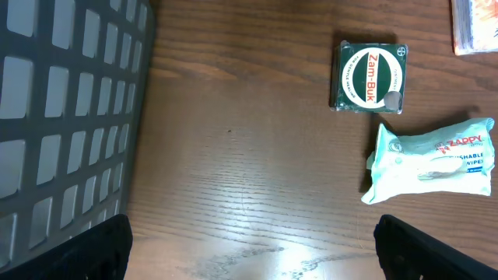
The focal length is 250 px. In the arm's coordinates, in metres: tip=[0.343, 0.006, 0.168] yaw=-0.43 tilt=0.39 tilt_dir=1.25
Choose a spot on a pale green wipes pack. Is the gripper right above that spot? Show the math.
Pale green wipes pack: at (432, 159)
Spot straight below the gripper: (256, 160)
Offset right in the picture ≈ 0.157 m
Offset up in the picture ≈ 0.009 m
Picture right, in the arm's axes = (cos(yaw), sin(yaw)) = (cos(-0.43), sin(-0.43)) = (0.909, -0.417)
Picture up, in the arm's axes = (-sin(yaw), cos(yaw)) = (0.417, 0.909)
Move = offset right × picture right + offset up × picture up = 0.157 × (0.909, -0.417) + 0.009 × (0.417, 0.909) = (0.146, -0.057) m
New position = tip + move = (0.343, 0.006) + (0.146, -0.057) = (0.489, -0.051) m
Distance to move = √(0.146² + (-0.057)²) = 0.157 m
Lined up (within 0.02 m)? 0.157 ≥ 0.02, so no
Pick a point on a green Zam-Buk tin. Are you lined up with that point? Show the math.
Green Zam-Buk tin: at (369, 76)
Spot straight below the gripper: (256, 160)
Offset right in the picture ≈ 0.104 m
Offset up in the picture ≈ 0.083 m
Picture right, in the arm's axes = (cos(yaw), sin(yaw)) = (cos(-0.43), sin(-0.43)) = (0.909, -0.417)
Picture up, in the arm's axes = (-sin(yaw), cos(yaw)) = (0.417, 0.909)
Move = offset right × picture right + offset up × picture up = 0.104 × (0.909, -0.417) + 0.083 × (0.417, 0.909) = (0.129, 0.032) m
New position = tip + move = (0.343, 0.006) + (0.129, 0.032) = (0.472, 0.038) m
Distance to move = √(0.129² + 0.032²) = 0.133 m
Lined up (within 0.02 m)? 0.133 ≥ 0.02, so no
